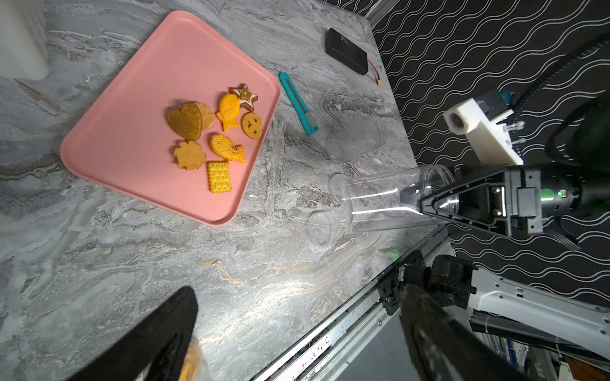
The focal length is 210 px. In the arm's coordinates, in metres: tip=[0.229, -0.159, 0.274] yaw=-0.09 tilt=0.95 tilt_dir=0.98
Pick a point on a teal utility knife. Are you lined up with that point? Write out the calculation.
Teal utility knife: at (310, 124)
Going straight down, the gripper lands at: (198, 272)
Error right in the picture ≈ 0.185 m
Error up in the picture ≈ 0.277 m
Picture right, in the arm's axes = (cos(yaw), sin(yaw)) = (cos(-0.09), sin(-0.09)) = (0.996, -0.090)
Picture up, in the arm's axes = (-sin(yaw), cos(yaw)) = (0.090, 0.996)
Move = error right · picture right + error up · picture up = 0.185 · (0.996, -0.090) + 0.277 · (0.090, 0.996) = (0.209, 0.259) m
Target = tip + move = (0.229, -0.159) + (0.209, 0.259) = (0.438, 0.100) m
Length of the move = √(0.209² + 0.259²) = 0.333 m
Lined up (within 0.02 m)? 0.333 ≥ 0.02, so no
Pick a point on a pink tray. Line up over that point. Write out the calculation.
Pink tray: at (119, 144)
Going straight down, the gripper lands at: (198, 272)
Error right in the picture ≈ -0.119 m
Error up in the picture ≈ 0.152 m
Picture right, in the arm's axes = (cos(yaw), sin(yaw)) = (cos(-0.09), sin(-0.09)) = (0.996, -0.090)
Picture up, in the arm's axes = (-sin(yaw), cos(yaw)) = (0.090, 0.996)
Move = error right · picture right + error up · picture up = -0.119 · (0.996, -0.090) + 0.152 · (0.090, 0.996) = (-0.105, 0.162) m
Target = tip + move = (0.229, -0.159) + (-0.105, 0.162) = (0.124, 0.003) m
Length of the move = √((-0.105)² + 0.162²) = 0.193 m
Lined up before the move (within 0.02 m)? 0.193 ≥ 0.02, so no
